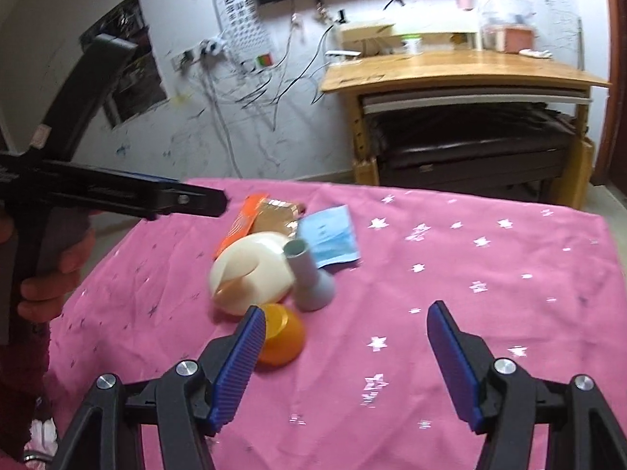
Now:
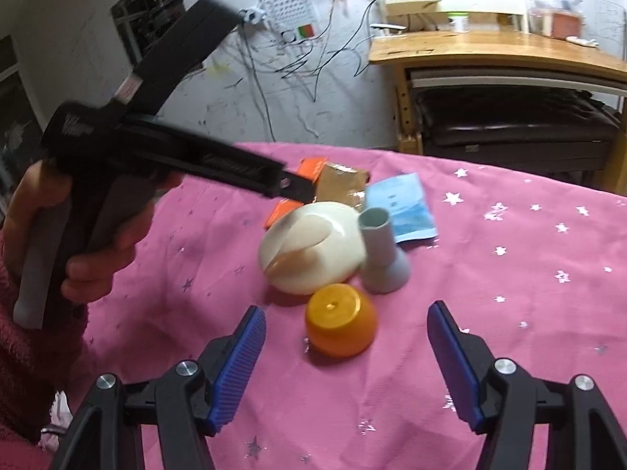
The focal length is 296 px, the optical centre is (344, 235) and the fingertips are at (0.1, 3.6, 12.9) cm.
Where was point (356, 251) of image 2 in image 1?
[285, 276]
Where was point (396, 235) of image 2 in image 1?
[319, 260]
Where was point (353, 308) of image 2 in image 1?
[280, 324]
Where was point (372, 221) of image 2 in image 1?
[294, 250]
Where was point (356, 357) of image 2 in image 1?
[287, 364]
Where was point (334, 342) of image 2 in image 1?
[268, 353]
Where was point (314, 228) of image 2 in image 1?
[248, 259]
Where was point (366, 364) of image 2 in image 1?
[296, 370]
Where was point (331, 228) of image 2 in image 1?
[260, 258]
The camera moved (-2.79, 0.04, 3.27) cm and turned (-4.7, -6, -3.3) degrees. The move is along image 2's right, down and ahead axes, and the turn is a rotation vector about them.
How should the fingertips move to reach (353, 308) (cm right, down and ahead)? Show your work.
Match in image 1: (280, 324)
Lens distortion: too large to triangulate
Estimated depth ≈ 15.0 cm
Right of the camera = (x − centre x) × depth ÷ focal length = (353 − 344) × 15.0 ÷ 296 = 0.5 cm
Down from the camera = (y − centre y) × depth ÷ focal length = (308 − 235) × 15.0 ÷ 296 = 3.7 cm
Offset = (right, down, depth) − fingertips = (0.5, 3.7, 15.0) − (0.1, 3.6, 12.9) = (0.4, 0.1, 2.1) cm
Between the fingers? no
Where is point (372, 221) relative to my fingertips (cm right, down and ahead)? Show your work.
Match in image 1: (294, 250)
Lens distortion: small
Without the rotation = (294, 250) rotated by (4.7, 6, 3.3) degrees = (325, 224)
Shift in x = 325 − 372 = -47 px
Pixels from centre = 325 − 344 = -19 px
Depth = (focal length × move right − pixels from centre × move ahead) ÷ shift = (296 × (-2.79) − (-19) × 3.27) ÷ (-47) = (-825.84 − (-62.13)) ÷ (-47) = -763.71 ÷ (-47) = 16.2 cm
Right of the camera = (x − centre x) × depth ÷ focal length = (372 − 344) × 16.2 ÷ 296 = 1.5 cm
Down from the camera = (y − centre y) × depth ÷ focal length = (221 − 235) × 16.2 ÷ 296 = -0.8 cm
Offset = (right, down, depth) − fingertips = (1.5, -0.8, 16.2) − (0.1, 3.6, 12.9) = (1.4, -4.4, 3.3) cm
Between the fingers? no
